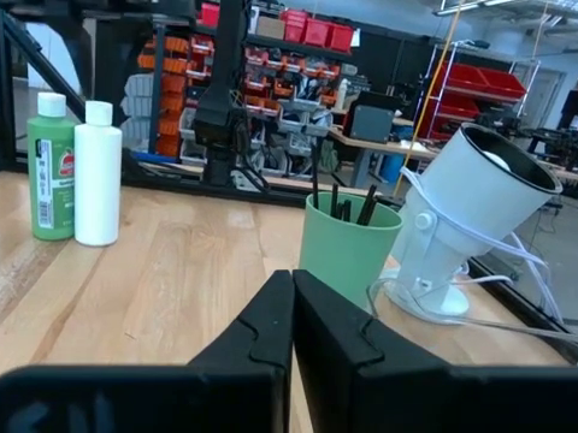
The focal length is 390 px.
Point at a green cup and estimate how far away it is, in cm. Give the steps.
Position in the image: (347, 247)
Edge pixels: (304, 229), (384, 261)
Size in pixels = sqrt((384 - 304)^2 + (261 - 229)^2) = 86 px
Actual size: about 7.3 cm
Distance from the camera = focal length * actual size / size in pixels = 390 * 7.3 / 86 = 33.1 cm
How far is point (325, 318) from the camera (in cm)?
7.5
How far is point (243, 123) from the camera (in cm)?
64.9
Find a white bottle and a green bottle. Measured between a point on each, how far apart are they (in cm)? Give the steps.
White bottle: at (98, 137), depth: about 41.3 cm
Green bottle: at (49, 126), depth: about 39.5 cm
Difference across the image: about 4.3 cm
Depth difference = 41.3 - 39.5 = 1.8 cm
Total distance = sqrt(difference across the image^2 + depth difference^2) = sqrt(4.3^2 + 1.8^2) = 4.7 cm
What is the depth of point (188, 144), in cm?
234.8
